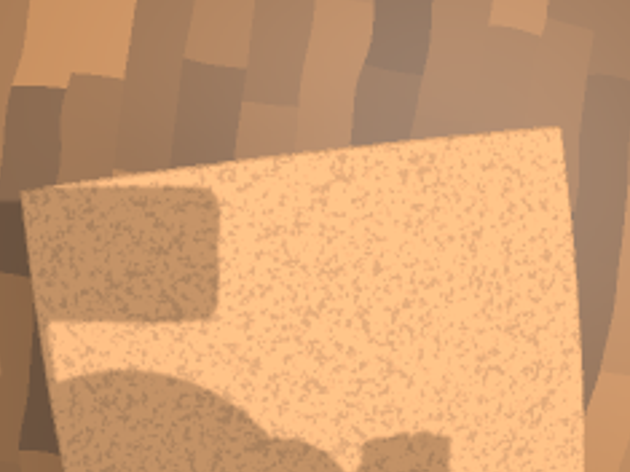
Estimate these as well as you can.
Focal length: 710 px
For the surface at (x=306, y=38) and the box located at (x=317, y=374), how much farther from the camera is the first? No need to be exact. ~5 centimetres.
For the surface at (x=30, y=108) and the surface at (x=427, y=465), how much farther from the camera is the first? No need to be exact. ~4 centimetres.
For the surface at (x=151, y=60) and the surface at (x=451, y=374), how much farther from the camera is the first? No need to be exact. ~5 centimetres.
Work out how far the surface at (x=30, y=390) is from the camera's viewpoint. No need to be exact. ~21 centimetres.
